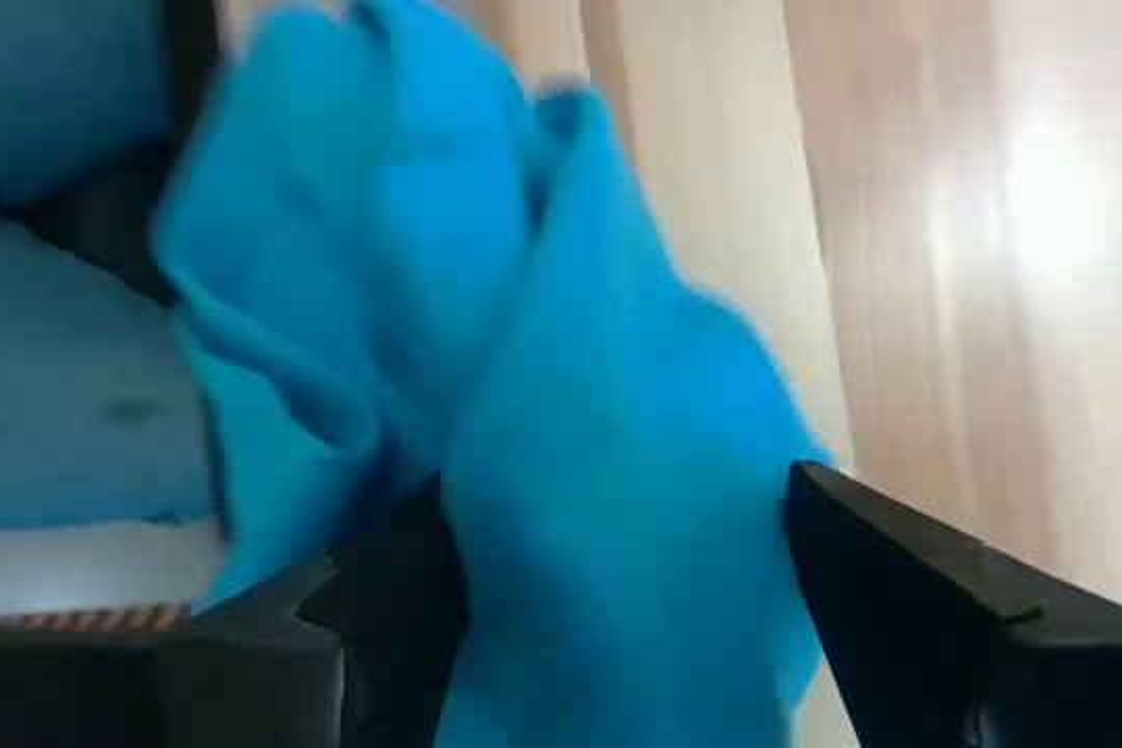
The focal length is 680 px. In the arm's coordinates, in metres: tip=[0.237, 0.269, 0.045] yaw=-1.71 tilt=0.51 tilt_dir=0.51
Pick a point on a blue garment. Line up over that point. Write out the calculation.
Blue garment: pixel (599, 416)
Spot straight below the gripper: (629, 491)
Gap right in the picture ≈ 0.000 m
Gap up in the picture ≈ 0.012 m
Picture right, in the arm's axes = (cos(yaw), sin(yaw)) = (cos(-1.71), sin(-1.71)) = (-0.139, -0.990)
Picture up, in the arm's axes = (-sin(yaw), cos(yaw)) = (0.990, -0.139)
Move = gap right × picture right + gap up × picture up = 0.000 × (-0.139, -0.990) + 0.012 × (0.990, -0.139) = (0.012, -0.002) m
New position = tip + move = (0.237, 0.269) + (0.012, -0.002) = (0.249, 0.267) m
Distance to move = √(0.012² + (-0.002)²) = 0.012 m
Lined up to begin with (within 0.02 m)? 0.012 < 0.02, so yes
